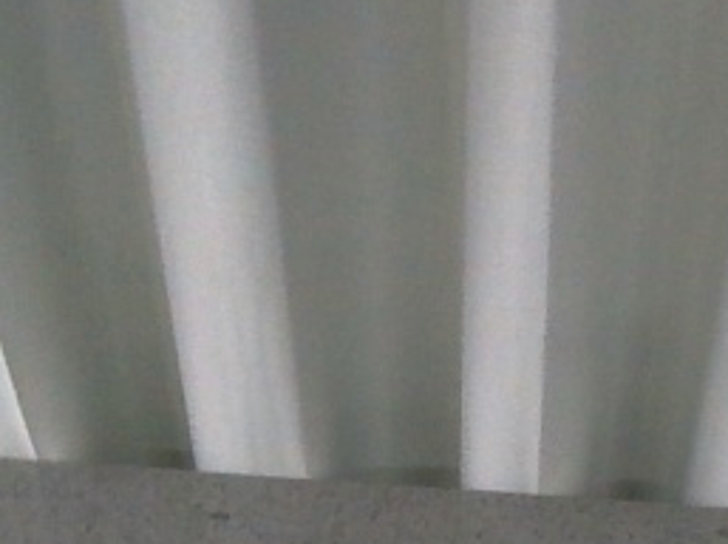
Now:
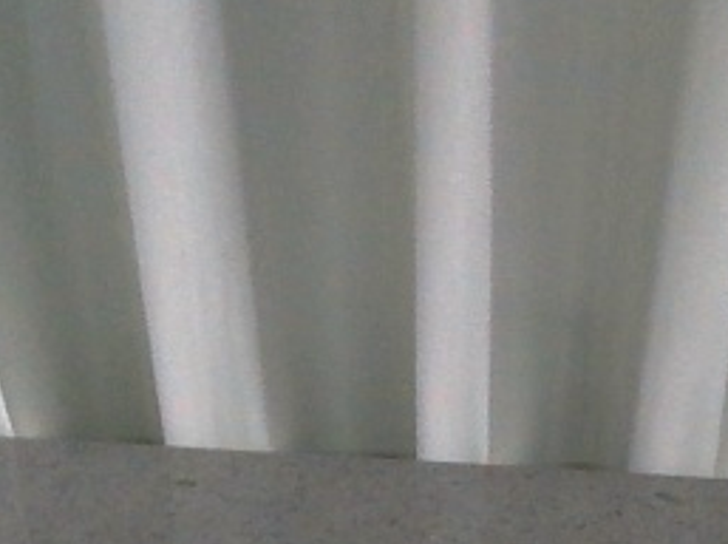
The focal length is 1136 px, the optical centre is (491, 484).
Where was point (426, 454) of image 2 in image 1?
[471, 483]
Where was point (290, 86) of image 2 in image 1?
[329, 98]
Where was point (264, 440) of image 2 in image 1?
[301, 467]
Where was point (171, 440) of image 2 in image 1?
[202, 466]
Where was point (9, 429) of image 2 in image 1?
[32, 451]
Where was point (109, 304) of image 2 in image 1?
[134, 321]
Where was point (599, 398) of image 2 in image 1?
[657, 425]
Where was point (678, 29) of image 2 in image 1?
out of view
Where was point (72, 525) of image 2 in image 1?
out of view
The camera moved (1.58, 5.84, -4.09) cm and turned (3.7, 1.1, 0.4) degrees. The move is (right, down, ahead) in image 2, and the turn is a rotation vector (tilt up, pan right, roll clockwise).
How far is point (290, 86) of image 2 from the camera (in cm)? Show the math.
In image 1: (329, 98)
Lens distortion: small
Corrected for the turn = (329, 98) rotated by (-3.7, -1.1, -0.4) degrees = (308, 178)
Shift in y = 178 − 86 = 92 px
Pixels from centre = 178 − 484 = -306 px
Depth = (focal length × move down − pixels from centre × move ahead) / shift = (1136 × 5.84 − (-306) × (-4.09)) / 92 = (6634.24 − 1251.54) / 92 = 5382.7 / 92 = 58.5 cm
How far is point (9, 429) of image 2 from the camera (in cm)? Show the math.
In image 1: (32, 451)
Lens distortion: small
Corrected for the turn = (32, 451) rotated by (-3.7, -1.1, -0.4) degrees = (6, 528)
Shift in y = 528 − 429 = 99 px
Pixels from centre = 528 − 484 = 44 px
Depth = (focal length × move down − pixels from centre × move ahead) / shift = (1136 × 5.84 − 44 × (-4.09)) / 99 = (6634.24 − (-179.96)) / 99 = 6814.2 / 99 = 68.8 cm
